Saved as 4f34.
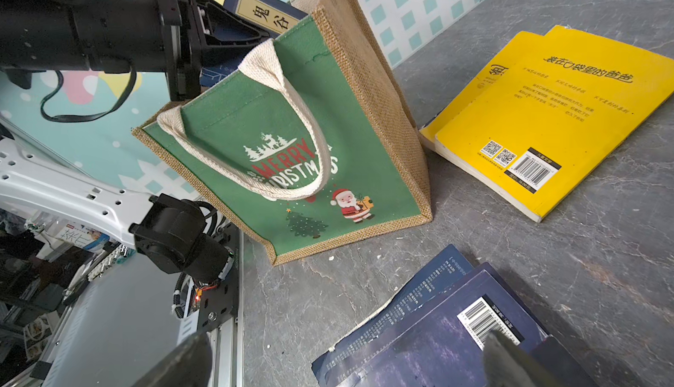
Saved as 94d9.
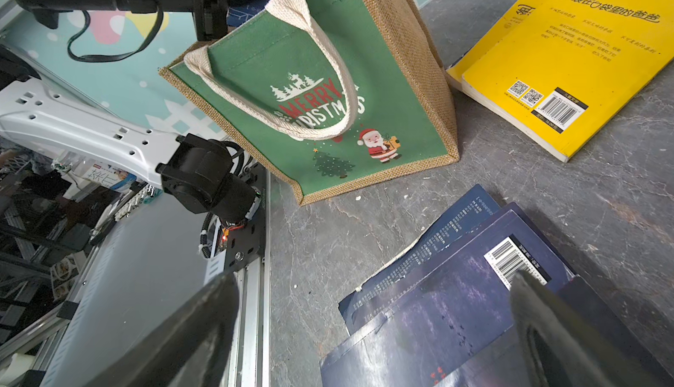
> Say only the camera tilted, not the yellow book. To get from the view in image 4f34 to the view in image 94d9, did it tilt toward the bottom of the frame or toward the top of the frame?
toward the bottom of the frame
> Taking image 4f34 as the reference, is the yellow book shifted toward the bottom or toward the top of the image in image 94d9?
toward the top
